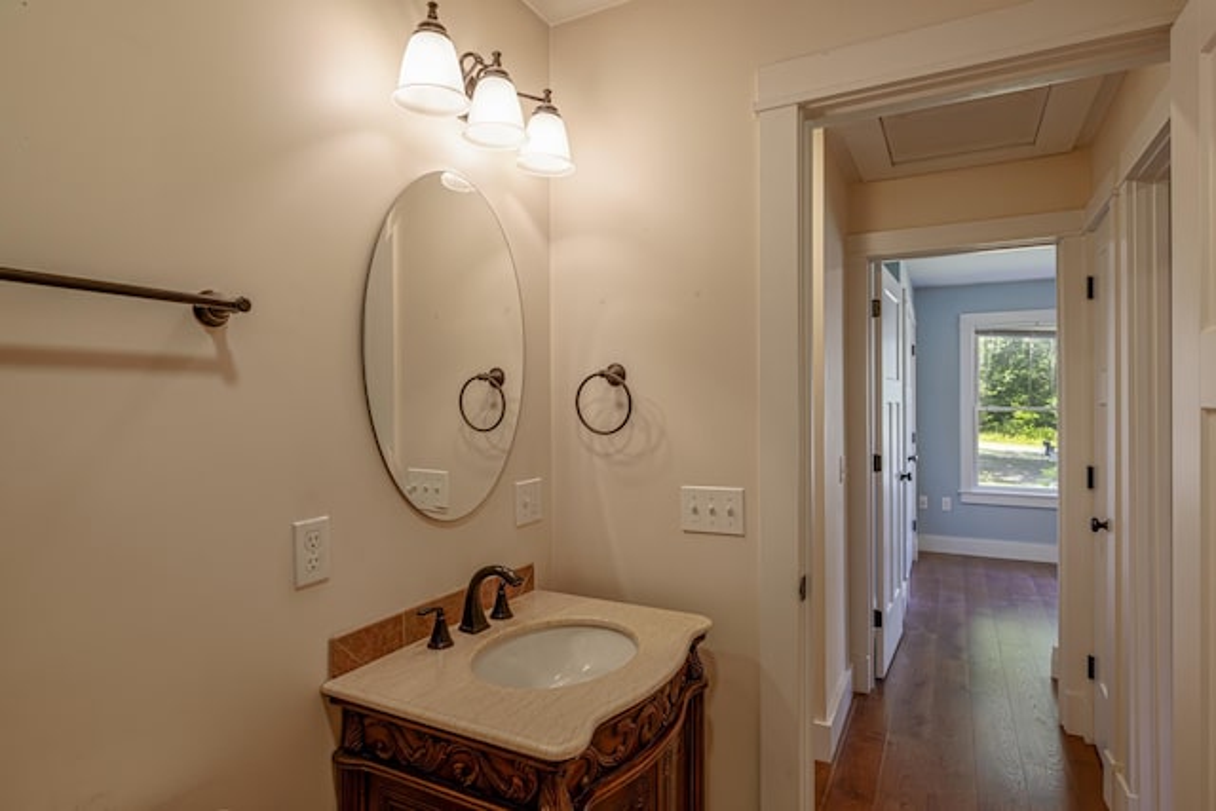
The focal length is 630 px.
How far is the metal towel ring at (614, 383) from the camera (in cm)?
171.5
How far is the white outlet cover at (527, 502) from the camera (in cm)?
175.2
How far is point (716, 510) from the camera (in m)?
1.603
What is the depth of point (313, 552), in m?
1.147
